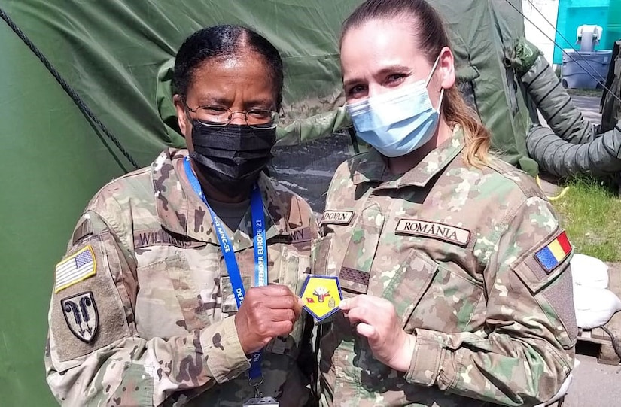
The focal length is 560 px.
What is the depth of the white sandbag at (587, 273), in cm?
432.0
